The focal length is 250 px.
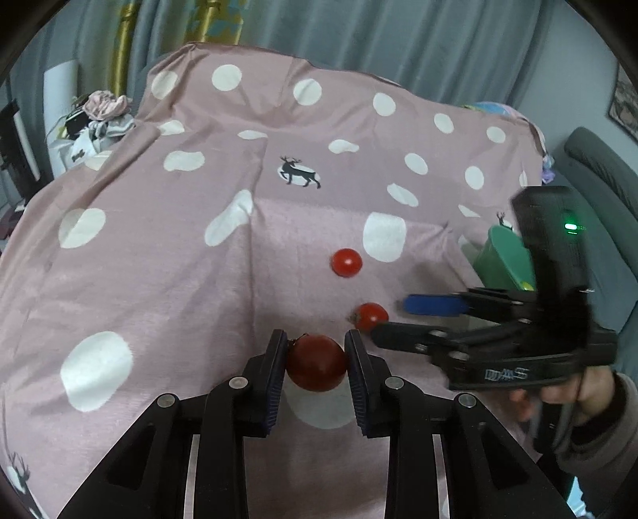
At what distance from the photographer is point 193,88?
0.377 m

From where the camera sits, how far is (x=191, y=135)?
36.9 centimetres

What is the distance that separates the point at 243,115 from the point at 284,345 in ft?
1.760

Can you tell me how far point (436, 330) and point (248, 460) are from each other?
0.452ft

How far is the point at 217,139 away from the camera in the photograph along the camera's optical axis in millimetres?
387

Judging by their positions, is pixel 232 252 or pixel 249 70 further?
pixel 249 70

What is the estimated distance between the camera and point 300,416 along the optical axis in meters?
0.147

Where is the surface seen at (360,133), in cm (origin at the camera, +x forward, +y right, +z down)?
(51.7, 10.5, -33.5)

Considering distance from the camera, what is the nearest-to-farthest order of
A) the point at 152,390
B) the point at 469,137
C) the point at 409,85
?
the point at 152,390
the point at 469,137
the point at 409,85

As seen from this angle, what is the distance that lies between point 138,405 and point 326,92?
2.071 ft

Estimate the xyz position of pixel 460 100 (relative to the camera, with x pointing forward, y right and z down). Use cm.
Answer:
(86.5, 73.3, -88.1)

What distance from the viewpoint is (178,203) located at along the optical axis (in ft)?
0.830

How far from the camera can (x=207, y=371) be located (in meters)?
0.128

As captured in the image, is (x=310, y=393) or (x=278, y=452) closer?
(x=278, y=452)

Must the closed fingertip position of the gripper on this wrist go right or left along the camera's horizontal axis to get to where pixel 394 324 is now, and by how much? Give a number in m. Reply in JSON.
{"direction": "right", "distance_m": 0.050}

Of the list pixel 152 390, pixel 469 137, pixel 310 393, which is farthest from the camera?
pixel 469 137

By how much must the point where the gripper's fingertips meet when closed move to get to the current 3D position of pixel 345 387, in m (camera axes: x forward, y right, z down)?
(0.041, 0.022, 0.052)

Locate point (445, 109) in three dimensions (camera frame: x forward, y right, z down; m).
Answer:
(0.540, 0.383, -0.486)

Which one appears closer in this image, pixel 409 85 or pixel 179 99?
pixel 179 99

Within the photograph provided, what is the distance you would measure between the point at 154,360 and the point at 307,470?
0.128m

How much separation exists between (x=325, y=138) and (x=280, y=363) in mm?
537

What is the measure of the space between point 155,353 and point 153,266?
0.087 m

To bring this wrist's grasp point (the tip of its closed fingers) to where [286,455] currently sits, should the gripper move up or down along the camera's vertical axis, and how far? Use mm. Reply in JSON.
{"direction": "down", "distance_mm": 81}

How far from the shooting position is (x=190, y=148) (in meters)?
0.341

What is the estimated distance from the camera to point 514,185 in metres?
0.525

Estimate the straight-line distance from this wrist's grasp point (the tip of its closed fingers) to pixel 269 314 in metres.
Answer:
0.071

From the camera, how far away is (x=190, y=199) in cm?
26.4
